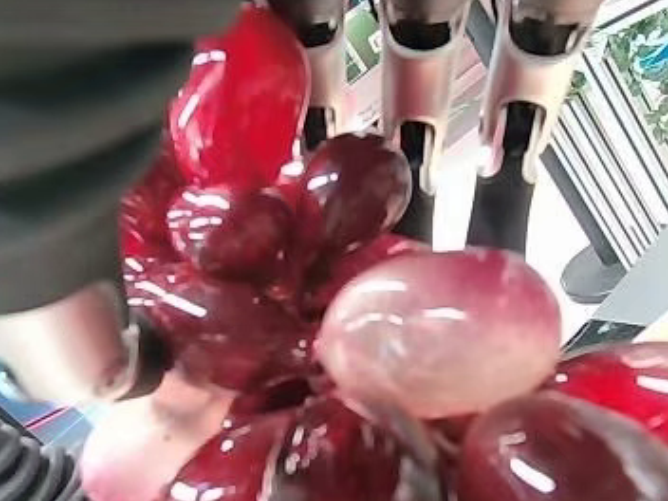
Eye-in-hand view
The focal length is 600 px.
depth at the point at column 454, row 327	3 inches
distance from camera to the point at column 88, row 304	3 inches
the point at column 88, row 304 distance from the point at column 454, row 327	2 inches
depth to the point at column 549, row 18	5 inches
